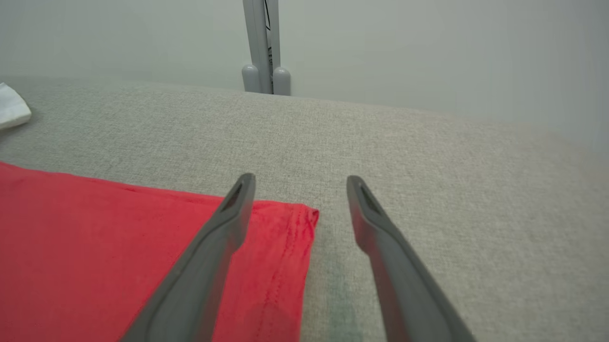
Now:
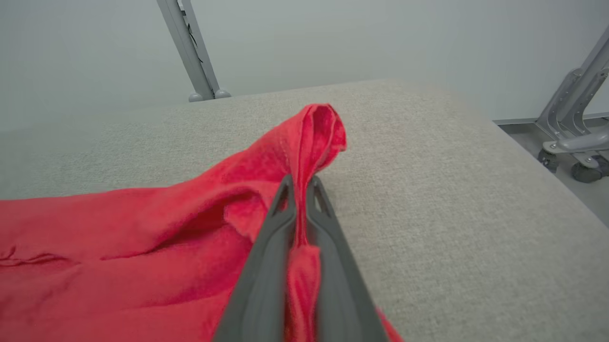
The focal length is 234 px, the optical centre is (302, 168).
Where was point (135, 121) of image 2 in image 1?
[185, 115]
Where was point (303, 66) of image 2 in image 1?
[389, 61]
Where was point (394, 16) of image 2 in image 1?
[528, 28]
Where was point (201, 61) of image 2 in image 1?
[267, 26]
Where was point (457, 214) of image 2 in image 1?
out of view
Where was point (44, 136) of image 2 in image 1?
[64, 106]
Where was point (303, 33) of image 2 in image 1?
[405, 21]
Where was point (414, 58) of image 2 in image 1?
[528, 85]
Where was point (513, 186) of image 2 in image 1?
out of view
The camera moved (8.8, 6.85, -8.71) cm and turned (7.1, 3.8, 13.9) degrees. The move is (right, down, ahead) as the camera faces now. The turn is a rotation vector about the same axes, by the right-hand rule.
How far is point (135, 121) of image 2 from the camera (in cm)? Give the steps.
Match in image 1: (185, 115)
Lens distortion: small
Without the rotation = (185, 115) rotated by (-7.1, -3.8, -13.9) degrees = (161, 175)
Disparity in y = 175 − 121 = 54 px
Pixels from centre = 175 − 168 = 7 px
Depth = (focal length × move down − pixels from centre × move ahead) / disparity = (234 × 6.85 − 7 × (-8.71)) / 54 = (1602.9 − (-60.97)) / 54 = 1663.87 / 54 = 30.8 cm
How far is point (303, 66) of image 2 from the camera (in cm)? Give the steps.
Match in image 1: (389, 61)
Lens distortion: small
Without the rotation = (389, 61) rotated by (-7.1, -3.8, -13.9) degrees = (345, 81)
Disparity in x = 345 − 303 = 42 px
Pixels from centre = 345 − 302 = 43 px
Depth = (focal length × move right − pixels from centre × move ahead) / disparity = (234 × 8.8 − 43 × (-8.71)) / 42 = (2059.2 − (-374.53)) / 42 = 2433.73 / 42 = 57.9 cm
